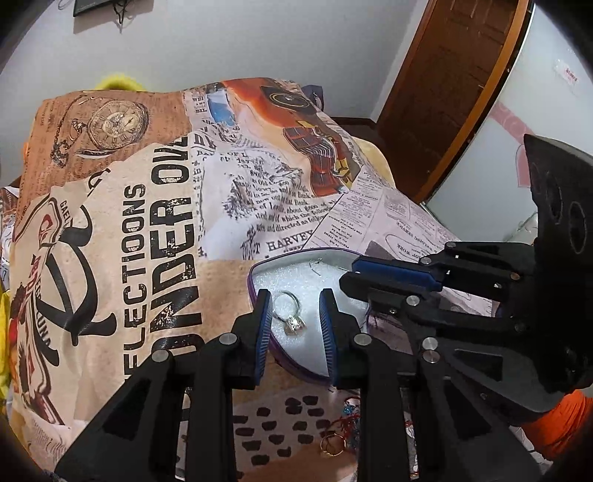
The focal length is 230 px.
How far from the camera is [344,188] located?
11.62 inches

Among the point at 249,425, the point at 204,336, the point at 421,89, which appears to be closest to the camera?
the point at 249,425

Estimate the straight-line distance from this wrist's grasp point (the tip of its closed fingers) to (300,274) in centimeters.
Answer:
3.9

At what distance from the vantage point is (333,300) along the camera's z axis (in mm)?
109

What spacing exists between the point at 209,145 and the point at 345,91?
1729 millimetres

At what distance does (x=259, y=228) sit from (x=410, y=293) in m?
0.14

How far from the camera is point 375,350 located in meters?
0.07

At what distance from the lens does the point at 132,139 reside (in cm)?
29.3

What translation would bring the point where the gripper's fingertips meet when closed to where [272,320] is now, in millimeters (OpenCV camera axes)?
(-15, 19, 11)

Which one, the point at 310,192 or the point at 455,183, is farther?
the point at 455,183

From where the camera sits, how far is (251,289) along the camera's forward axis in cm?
14.8

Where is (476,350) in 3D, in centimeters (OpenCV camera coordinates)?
(7.4, 4.6, 6.3)

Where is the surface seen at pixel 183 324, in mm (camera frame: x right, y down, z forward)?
(-76, 57, 131)

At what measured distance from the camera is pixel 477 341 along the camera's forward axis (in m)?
0.07

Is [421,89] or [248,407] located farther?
[421,89]

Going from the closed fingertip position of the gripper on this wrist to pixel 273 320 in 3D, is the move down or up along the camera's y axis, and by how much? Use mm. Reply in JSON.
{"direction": "down", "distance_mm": 18}

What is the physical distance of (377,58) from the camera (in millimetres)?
1333

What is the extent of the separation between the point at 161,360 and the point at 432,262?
0.15 m

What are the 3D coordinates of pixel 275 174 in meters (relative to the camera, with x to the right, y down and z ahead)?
(-0.025, -0.075, 0.262)

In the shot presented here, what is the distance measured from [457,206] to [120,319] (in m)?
1.34

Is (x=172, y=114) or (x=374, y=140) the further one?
(x=374, y=140)

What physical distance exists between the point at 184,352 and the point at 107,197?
0.16 m

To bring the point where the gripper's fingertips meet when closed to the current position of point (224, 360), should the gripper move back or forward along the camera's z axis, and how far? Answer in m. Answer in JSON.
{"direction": "back", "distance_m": 0.064}

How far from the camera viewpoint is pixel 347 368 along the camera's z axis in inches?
2.71

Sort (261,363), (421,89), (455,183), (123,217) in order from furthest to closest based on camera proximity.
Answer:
(421,89), (455,183), (123,217), (261,363)

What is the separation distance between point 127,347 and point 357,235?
0.749 feet

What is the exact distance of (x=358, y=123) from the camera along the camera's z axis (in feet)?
6.30
